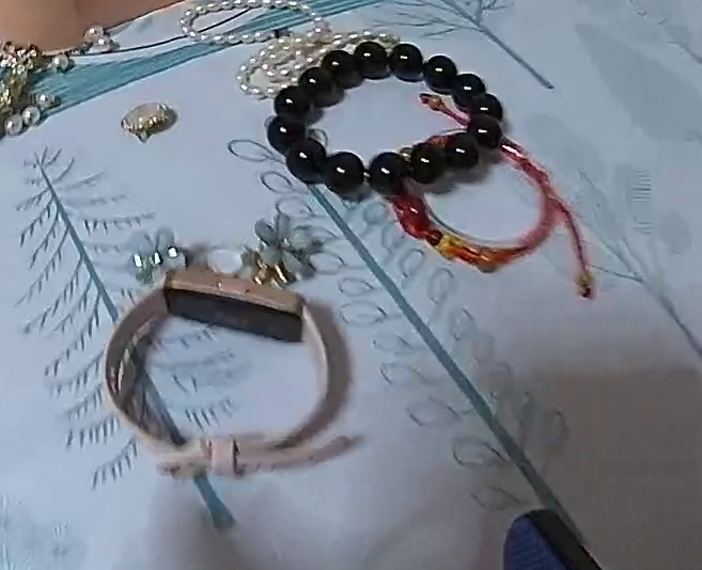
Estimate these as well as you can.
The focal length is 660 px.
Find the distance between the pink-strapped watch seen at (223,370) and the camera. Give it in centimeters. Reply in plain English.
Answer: Roughly 20.0 centimetres.
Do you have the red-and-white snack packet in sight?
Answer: no
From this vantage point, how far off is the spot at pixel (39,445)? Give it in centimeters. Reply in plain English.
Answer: Estimated at 17.9 centimetres.
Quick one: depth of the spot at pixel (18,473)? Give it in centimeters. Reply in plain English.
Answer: The camera is 17.4 centimetres from the spot at pixel (18,473).
